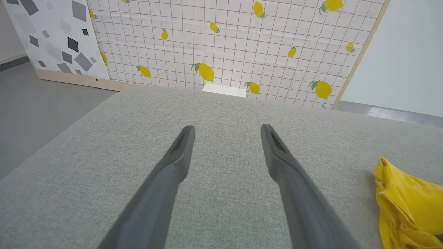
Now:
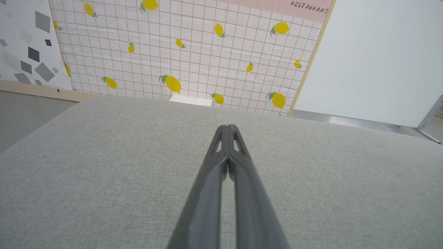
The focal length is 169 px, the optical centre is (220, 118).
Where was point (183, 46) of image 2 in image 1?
[218, 30]
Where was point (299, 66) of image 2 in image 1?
[352, 50]
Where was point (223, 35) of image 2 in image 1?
[263, 15]
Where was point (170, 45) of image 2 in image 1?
[204, 30]
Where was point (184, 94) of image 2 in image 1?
[217, 83]
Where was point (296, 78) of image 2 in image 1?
[347, 64]
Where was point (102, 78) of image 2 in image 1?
[137, 67]
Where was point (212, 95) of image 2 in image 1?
[247, 84]
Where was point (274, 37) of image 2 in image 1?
[324, 16]
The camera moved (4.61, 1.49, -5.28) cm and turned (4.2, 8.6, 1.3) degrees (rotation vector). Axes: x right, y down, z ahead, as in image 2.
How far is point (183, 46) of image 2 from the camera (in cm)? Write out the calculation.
Same point in image 1: (218, 30)
Lens distortion: small
Corrected for the turn = (218, 30) rotated by (-4.2, -8.6, -1.3) degrees = (191, 44)
Shift in x = 191 − 183 = 8 px, too small to triangulate
Estimated depth ≈ 80.8 cm
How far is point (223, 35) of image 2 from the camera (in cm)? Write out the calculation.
Same point in image 1: (263, 15)
Lens distortion: small
Corrected for the turn = (263, 15) rotated by (-4.2, -8.6, -1.3) degrees = (234, 33)
Shift in x = 234 − 223 = 11 px
Pixels from centre = 234 − 220 = 14 px
Depth = (focal length × move right − pixels from centre × move ahead) ÷ shift = (169 × 4.61 − 14 × (-5.28)) ÷ 11 = (779.09 − (-73.92)) ÷ 11 = 853.01 ÷ 11 = 77.5 cm
